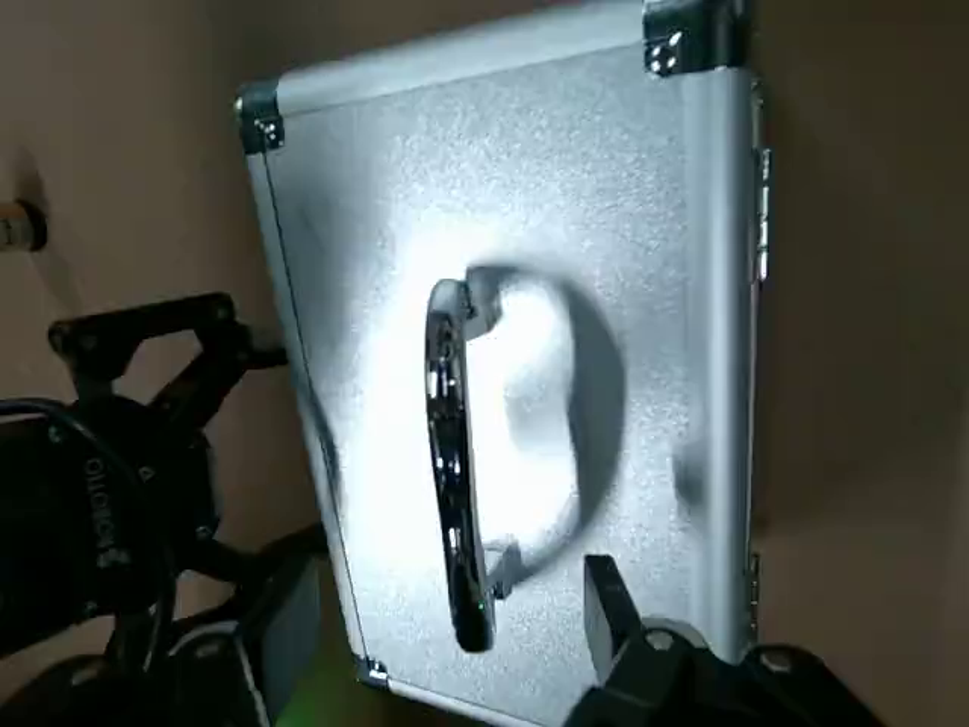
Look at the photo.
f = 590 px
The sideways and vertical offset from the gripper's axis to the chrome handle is 0.000m to the left and 0.028m up.
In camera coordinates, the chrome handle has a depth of 0.149m.
